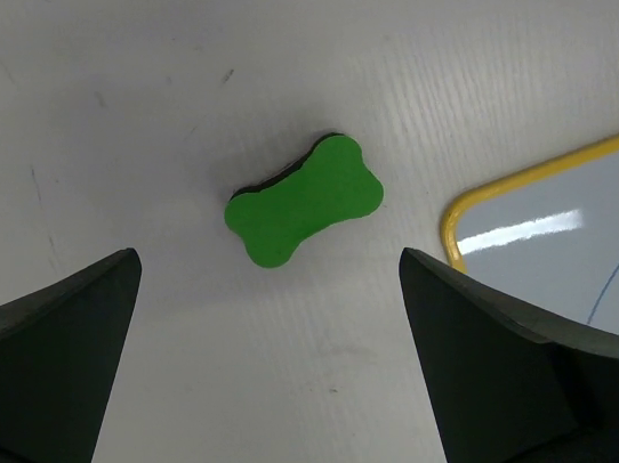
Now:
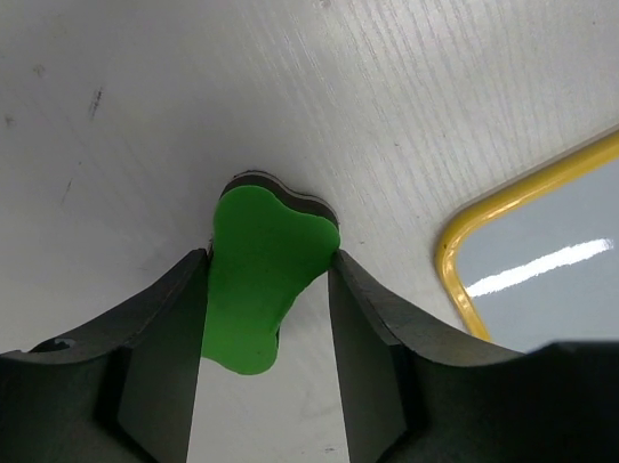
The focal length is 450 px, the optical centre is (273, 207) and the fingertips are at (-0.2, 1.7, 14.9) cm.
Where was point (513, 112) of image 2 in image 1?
[498, 128]
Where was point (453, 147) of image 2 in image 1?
[456, 147]
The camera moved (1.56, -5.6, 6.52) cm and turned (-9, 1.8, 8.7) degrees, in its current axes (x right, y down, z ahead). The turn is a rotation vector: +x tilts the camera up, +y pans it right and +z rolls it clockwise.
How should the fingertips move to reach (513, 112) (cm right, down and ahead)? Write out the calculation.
In image 1: (498, 128)
Lens distortion: small
With the camera's turn undone = (498, 128) rotated by (9, -1.8, -8.7) degrees = (470, 21)
Parallax in y = 21 - 112 = -91 px
Pixels from centre = 21 - 207 = -186 px
Depth = (focal length * move down - pixels from centre * move ahead) / parallax = (450 * (-5.6) - (-186) * 6.52) / (-91) = (-2520 - (-1212.72)) / (-91) = -1307.28 / (-91) = 14.4 cm
Right of the camera = (x - centre x) * depth / focal length = (513 - 273) * 14.4 / 450 = 7.7 cm
Down from the camera = (y - centre y) * depth / focal length = (112 - 207) * 14.4 / 450 = -3.0 cm
Offset = (right, down, depth) - fingertips = (7.7, -3.0, 14.4) - (-0.2, 1.7, 14.9) = (7.9, -4.7, -0.5) cm
Between the fingers? no
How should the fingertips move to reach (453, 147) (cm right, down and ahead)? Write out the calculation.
In image 1: (456, 147)
Lens distortion: small
With the camera's turn undone = (456, 147) rotated by (9, -1.8, -8.7) degrees = (430, 47)
Parallax in y = 47 - 147 = -100 px
Pixels from centre = 47 - 207 = -160 px
Depth = (focal length * move down - pixels from centre * move ahead) / parallax = (450 * (-5.6) - (-160) * 6.52) / (-100) = (-2520 - (-1043.2)) / (-100) = -1476.8 / (-100) = 14.8 cm
Right of the camera = (x - centre x) * depth / focal length = (453 - 273) * 14.8 / 450 = 5.9 cm
Down from the camera = (y - centre y) * depth / focal length = (147 - 207) * 14.8 / 450 = -2.0 cm
Offset = (right, down, depth) - fingertips = (5.9, -2.0, 14.8) - (-0.2, 1.7, 14.9) = (6.1, -3.7, -0.1) cm
Between the fingers? no
